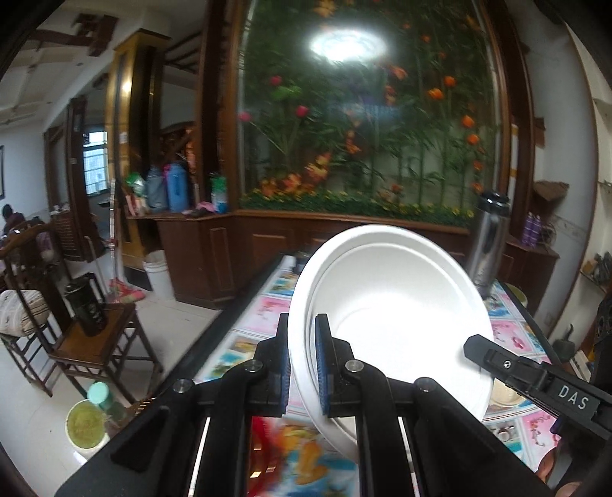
**How far are the spot at pixel column 219, row 289 and the spot at pixel column 156, row 167 from each other?
(a) 1.1 m (b) 2.2 m**
a

**How far are the spot at pixel column 444, row 140 and the spot at pixel column 266, row 111 from each other?
(a) 1.1 m (b) 1.6 m (c) 3.6 m (d) 2.4 m**
a

**How far are the spot at pixel column 411, row 131 and the spot at pixel column 438, row 208 from each other?
(a) 0.3 m (b) 0.5 m**
b

**Find the depth of the spot at pixel column 156, row 167.
(a) 1.5 m (b) 2.4 m**
a

**Of the spot at pixel column 311, row 73 and the spot at pixel column 266, row 111, which sits deeper in the scene?
(a) the spot at pixel column 311, row 73 (b) the spot at pixel column 266, row 111**
b

